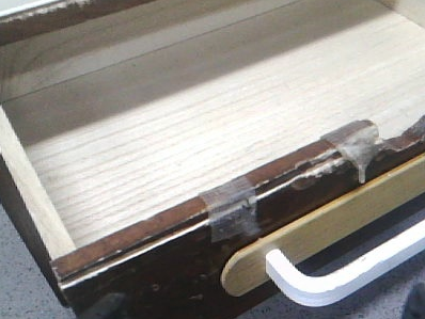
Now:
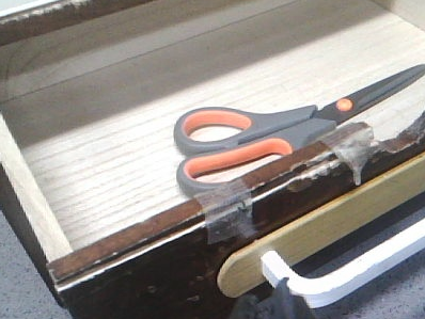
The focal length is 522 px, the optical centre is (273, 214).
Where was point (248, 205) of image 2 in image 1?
[252, 203]
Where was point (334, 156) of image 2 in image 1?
[339, 154]
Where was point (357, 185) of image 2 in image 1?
[361, 183]
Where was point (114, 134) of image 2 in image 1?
[117, 133]
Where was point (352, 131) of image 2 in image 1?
[357, 129]
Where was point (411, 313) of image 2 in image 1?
hidden
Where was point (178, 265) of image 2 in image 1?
[182, 263]
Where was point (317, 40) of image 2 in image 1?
[320, 39]
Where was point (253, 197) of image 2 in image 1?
[257, 195]
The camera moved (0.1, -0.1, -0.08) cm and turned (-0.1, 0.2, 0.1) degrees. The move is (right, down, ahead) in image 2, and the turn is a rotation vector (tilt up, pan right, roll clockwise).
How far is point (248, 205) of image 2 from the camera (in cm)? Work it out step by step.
In image 1: (252, 203)
Lens distortion: small
With the camera's turn undone = (252, 203) rotated by (0.1, -0.2, -0.1) degrees = (250, 202)
Disparity in y = 202 - 205 = -3 px, too small to triangulate
Depth ~ 19.8 cm
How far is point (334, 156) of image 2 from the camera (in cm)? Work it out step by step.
In image 1: (339, 154)
Lens distortion: small
With the camera's turn undone = (339, 154) rotated by (0.1, -0.2, -0.1) degrees = (337, 153)
Disparity in x = 337 - 334 = 3 px, too small to triangulate
Depth ~ 21.1 cm
